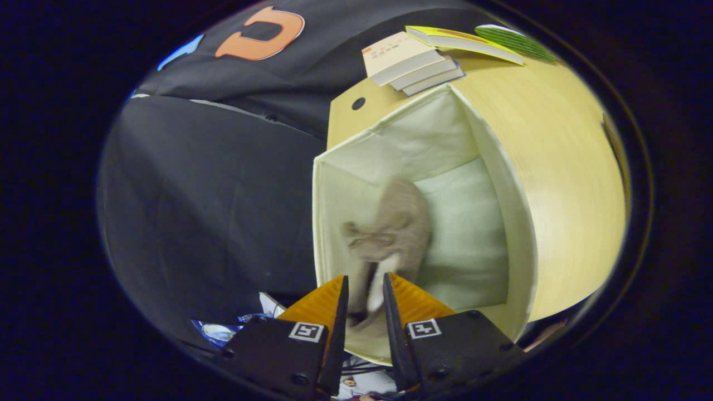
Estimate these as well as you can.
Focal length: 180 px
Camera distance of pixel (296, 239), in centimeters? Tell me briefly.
The range from the camera to pixel (296, 239) is 85.2 centimeters.
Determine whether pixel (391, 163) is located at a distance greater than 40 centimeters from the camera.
no
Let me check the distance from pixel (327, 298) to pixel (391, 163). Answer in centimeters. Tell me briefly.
distance from pixel (327, 298) to pixel (391, 163) is roughly 20.2 centimeters
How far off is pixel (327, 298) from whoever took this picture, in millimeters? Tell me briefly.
Along the camera's viewing axis, pixel (327, 298) is 102 millimeters out.
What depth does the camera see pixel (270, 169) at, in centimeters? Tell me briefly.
Pixel (270, 169) has a depth from the camera of 75.7 centimeters.
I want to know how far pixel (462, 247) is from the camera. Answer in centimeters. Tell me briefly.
From where the picture was taken, pixel (462, 247) is about 23.7 centimeters away.
